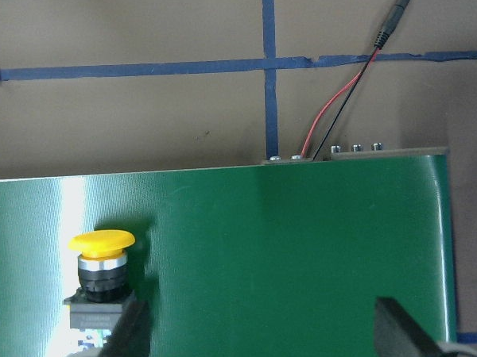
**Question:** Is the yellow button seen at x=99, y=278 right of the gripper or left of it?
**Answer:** left

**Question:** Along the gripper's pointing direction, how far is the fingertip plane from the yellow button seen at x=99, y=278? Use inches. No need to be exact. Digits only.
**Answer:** 3

